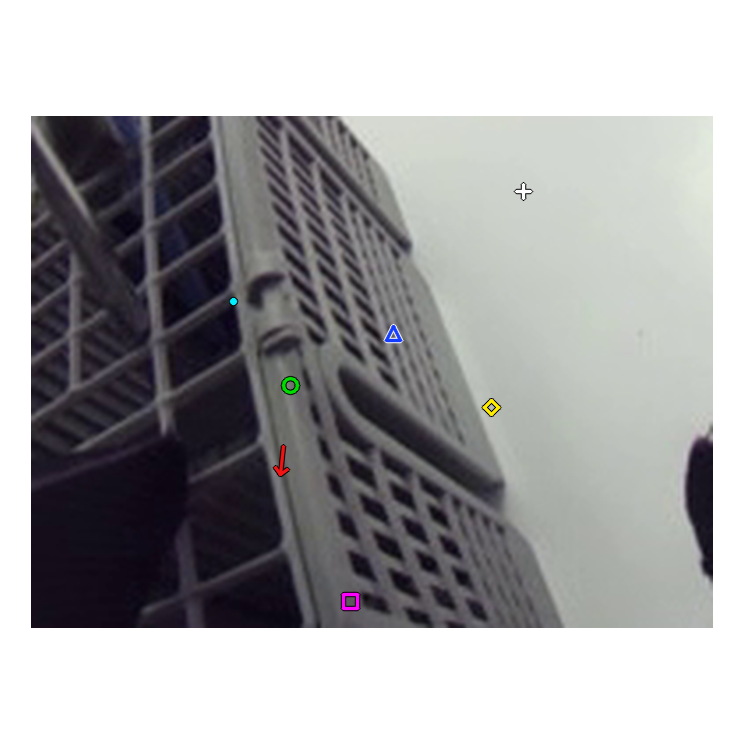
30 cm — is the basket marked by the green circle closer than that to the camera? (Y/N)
Y
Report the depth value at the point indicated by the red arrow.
11.3 cm
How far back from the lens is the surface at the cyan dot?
13.6 cm
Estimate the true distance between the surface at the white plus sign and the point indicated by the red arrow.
18.3 cm
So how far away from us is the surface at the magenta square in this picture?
10.6 cm
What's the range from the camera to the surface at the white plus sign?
26.7 cm
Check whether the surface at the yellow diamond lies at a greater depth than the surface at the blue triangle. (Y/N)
Y
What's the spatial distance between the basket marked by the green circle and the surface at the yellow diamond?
12.5 cm
